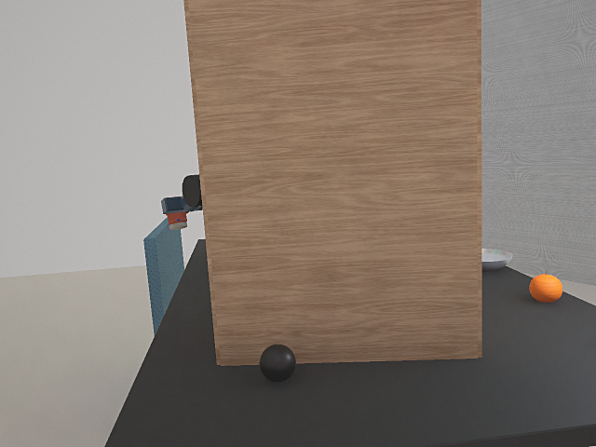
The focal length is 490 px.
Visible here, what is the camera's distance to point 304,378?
769 millimetres

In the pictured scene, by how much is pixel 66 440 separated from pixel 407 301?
1.992m

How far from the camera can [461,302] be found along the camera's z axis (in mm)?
789

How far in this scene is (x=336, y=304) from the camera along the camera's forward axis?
2.633ft

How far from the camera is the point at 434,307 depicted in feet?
2.602

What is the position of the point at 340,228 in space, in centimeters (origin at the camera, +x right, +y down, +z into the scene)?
(6.7, 0.8, 78.2)

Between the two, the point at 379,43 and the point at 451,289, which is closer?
the point at 379,43

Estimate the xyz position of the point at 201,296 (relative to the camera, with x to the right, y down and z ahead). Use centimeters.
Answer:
(-24.0, 18.2, 123.2)

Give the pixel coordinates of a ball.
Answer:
(277,362)

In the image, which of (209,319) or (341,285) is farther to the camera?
(209,319)

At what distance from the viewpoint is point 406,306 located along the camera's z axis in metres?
0.796

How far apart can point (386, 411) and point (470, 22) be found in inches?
22.18

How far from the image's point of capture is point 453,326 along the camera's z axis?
0.796 m

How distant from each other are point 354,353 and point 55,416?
2.117m

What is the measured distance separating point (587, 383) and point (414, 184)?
37.4cm

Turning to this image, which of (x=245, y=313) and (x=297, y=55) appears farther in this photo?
(x=245, y=313)

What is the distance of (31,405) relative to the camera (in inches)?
97.88

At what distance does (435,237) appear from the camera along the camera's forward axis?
0.775 meters
